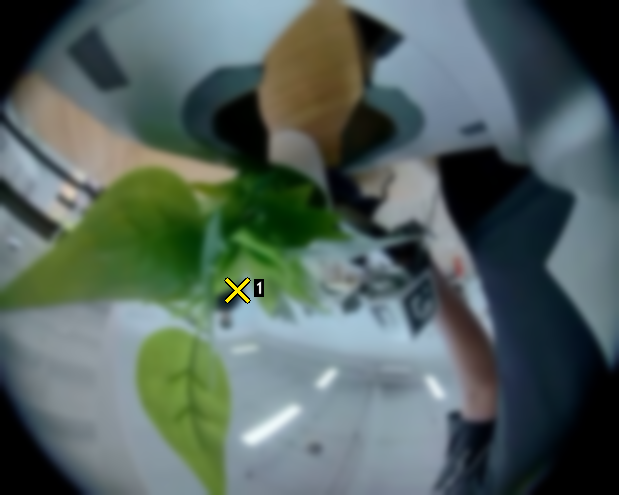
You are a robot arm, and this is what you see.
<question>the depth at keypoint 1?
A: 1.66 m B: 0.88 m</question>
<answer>A</answer>
